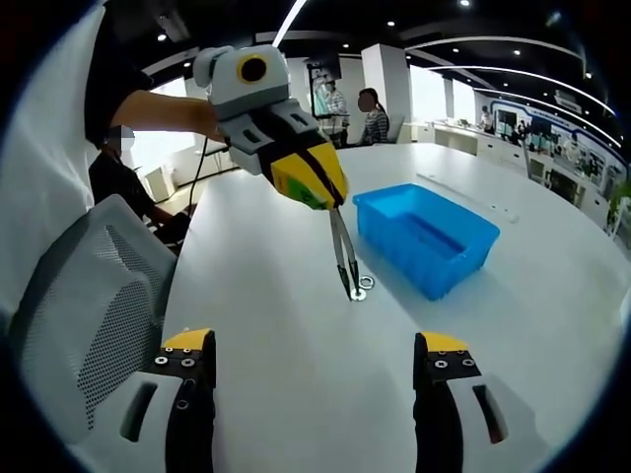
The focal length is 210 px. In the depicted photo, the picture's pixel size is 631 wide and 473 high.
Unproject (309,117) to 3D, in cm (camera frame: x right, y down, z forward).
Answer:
(-0.7, -10.8, 16.1)

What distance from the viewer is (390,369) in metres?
0.132

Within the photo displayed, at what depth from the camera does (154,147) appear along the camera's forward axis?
119.97 inches

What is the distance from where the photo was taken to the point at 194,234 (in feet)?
1.149

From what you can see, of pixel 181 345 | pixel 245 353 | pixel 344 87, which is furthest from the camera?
pixel 344 87

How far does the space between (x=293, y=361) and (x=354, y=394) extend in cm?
5.6

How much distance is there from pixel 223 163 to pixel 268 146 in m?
4.242

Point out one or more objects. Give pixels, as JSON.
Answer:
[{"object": "mesh office chair", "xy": [94, 297]}]

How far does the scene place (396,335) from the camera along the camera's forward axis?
0.156 m

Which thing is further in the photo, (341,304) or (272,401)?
(341,304)

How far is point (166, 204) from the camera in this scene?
10.022 feet

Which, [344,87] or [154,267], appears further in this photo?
[344,87]

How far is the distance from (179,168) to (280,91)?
4.662 meters

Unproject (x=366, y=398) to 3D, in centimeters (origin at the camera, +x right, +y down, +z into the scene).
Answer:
(3.5, 11.3, 11.5)

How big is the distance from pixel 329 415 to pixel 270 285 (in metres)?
0.151

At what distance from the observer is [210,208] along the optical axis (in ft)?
1.472

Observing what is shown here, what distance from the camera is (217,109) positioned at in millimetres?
141

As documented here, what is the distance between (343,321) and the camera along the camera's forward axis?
17.7 centimetres
